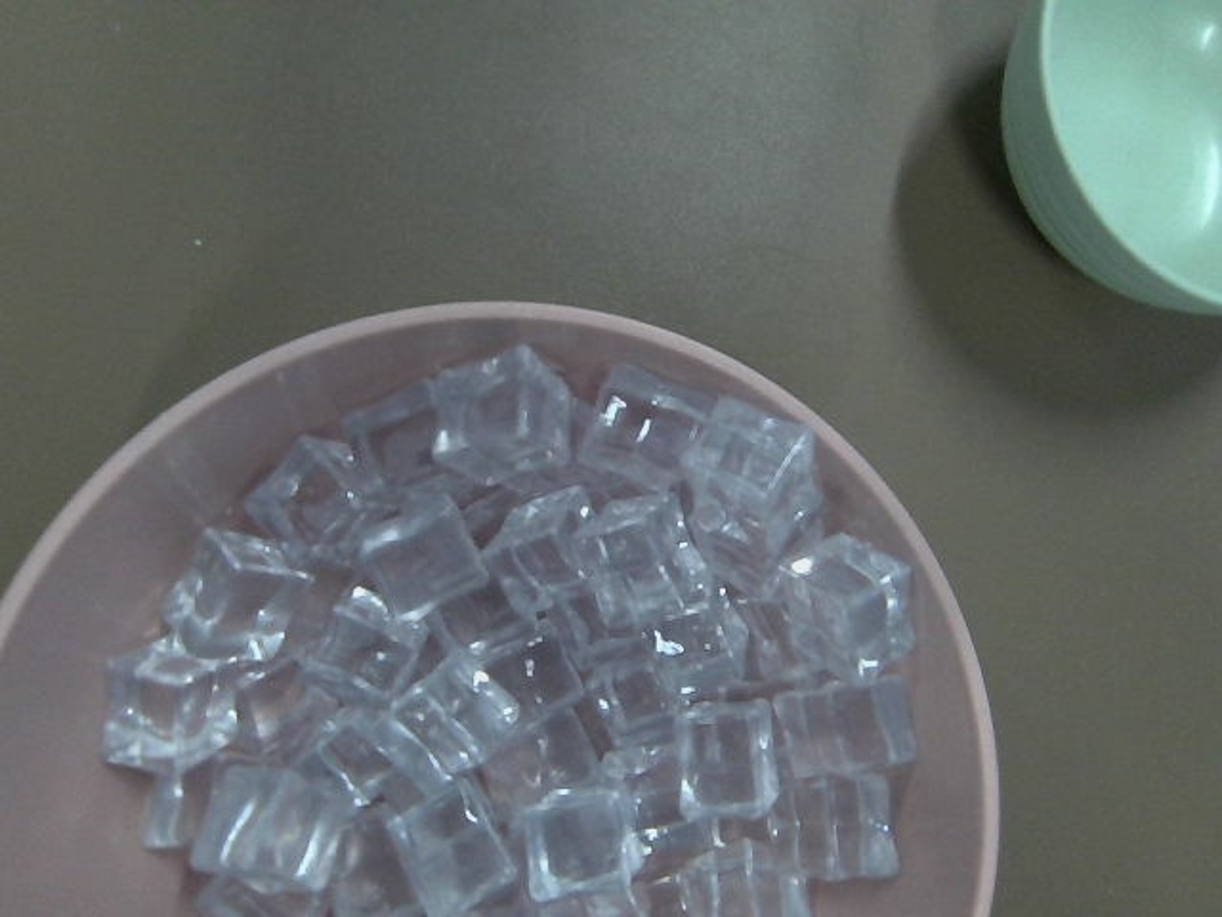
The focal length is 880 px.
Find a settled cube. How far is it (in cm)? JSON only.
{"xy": [503, 405], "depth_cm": 18.7}
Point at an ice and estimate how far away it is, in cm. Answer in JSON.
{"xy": [837, 726], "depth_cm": 20.7}
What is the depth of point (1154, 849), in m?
0.291
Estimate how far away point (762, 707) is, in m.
0.212
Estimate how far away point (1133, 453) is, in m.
0.299
